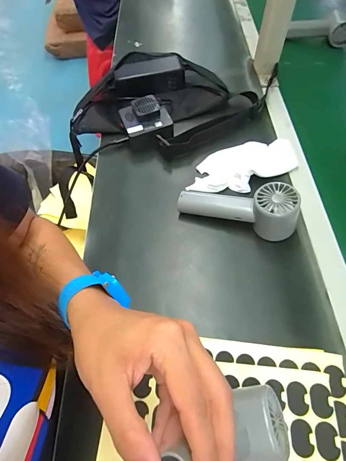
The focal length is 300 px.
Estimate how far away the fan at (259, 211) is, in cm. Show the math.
Endpoints: (181, 191), (296, 228)
Actual size ≈ 15.7 cm
Size in the image = sqrt((296 - 181)^2 + (228 - 191)^2) = 121 px
Depth = focal length * actual size / size in the image = 300 * 15.7 / 121 = 38.9 cm
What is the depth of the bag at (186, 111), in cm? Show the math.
Endpoints: (72, 113), (257, 99)
Actual size ≈ 33.0 cm
Size in the image = sqrt((257 - 72)^2 + (113 - 99)^2) = 186 px
Depth = focal length * actual size / size in the image = 300 * 33.0 / 186 = 53.2 cm
